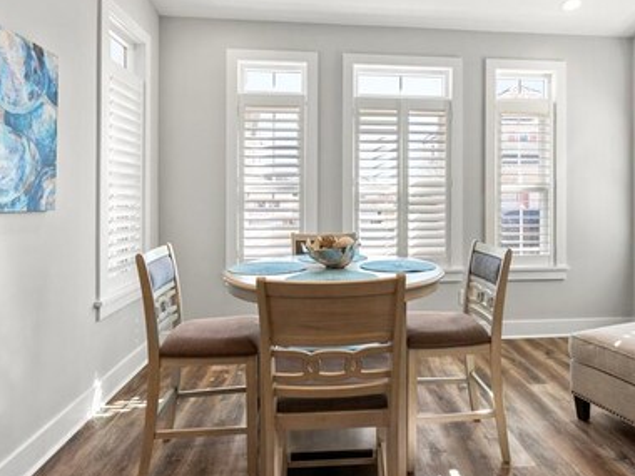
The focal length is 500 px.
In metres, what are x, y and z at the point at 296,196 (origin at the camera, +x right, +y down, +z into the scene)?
(-0.15, -0.35, 4.10)

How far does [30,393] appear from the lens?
2.43 metres

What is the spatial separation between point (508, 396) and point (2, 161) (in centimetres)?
286

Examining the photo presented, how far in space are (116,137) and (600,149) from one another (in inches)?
150

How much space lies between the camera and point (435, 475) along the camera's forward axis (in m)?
2.24

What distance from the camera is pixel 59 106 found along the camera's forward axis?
2.59 m

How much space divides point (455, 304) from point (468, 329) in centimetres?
198

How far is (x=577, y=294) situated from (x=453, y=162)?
159 cm

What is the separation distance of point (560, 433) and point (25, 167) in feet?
9.27

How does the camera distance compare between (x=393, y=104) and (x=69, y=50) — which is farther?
(x=393, y=104)

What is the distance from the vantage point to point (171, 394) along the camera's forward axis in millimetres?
2498

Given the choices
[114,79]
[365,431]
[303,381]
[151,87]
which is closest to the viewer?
[303,381]

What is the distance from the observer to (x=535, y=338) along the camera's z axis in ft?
13.7

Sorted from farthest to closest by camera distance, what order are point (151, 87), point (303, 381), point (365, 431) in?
point (151, 87), point (365, 431), point (303, 381)

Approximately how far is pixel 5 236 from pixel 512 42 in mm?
3817

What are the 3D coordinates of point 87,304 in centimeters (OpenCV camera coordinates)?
(-124, 35, 296)

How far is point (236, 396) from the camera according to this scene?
3201 millimetres

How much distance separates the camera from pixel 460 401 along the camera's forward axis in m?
2.98

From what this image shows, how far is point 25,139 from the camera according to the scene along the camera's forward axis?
227 centimetres

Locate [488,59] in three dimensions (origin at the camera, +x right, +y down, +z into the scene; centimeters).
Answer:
(144, -150, 402)

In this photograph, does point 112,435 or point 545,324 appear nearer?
point 112,435

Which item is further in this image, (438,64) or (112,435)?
(438,64)

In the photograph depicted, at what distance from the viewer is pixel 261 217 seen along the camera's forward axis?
13.5 feet
